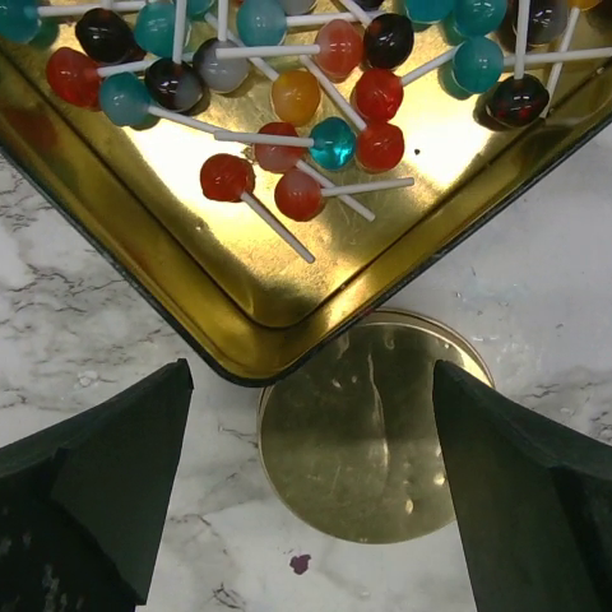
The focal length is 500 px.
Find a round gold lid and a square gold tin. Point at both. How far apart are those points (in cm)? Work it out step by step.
Round gold lid: pixel (370, 440), depth ≈ 16.7 cm
Square gold tin: pixel (237, 307), depth ≈ 16.4 cm
Gap across the image ≈ 6.2 cm
Depth gap = 16.7 - 16.4 = 0.3 cm
Distance = √(gap across the image² + depth gap²) = √(6.2² + 0.3²) = 6.2 cm
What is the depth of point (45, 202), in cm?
16.0
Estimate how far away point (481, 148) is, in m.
0.15
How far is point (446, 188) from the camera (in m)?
0.15
